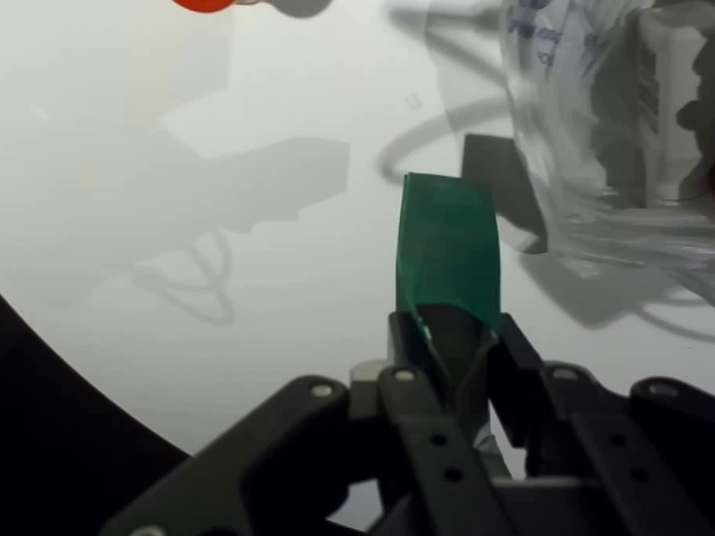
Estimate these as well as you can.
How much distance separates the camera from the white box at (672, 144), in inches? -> around 11.8 in
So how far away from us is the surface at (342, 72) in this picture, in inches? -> around 14.2 in
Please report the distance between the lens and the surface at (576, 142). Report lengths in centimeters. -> around 35.2 cm
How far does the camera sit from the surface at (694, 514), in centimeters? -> around 7.9 cm
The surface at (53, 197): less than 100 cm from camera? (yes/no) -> yes
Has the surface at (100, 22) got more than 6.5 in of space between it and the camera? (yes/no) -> yes
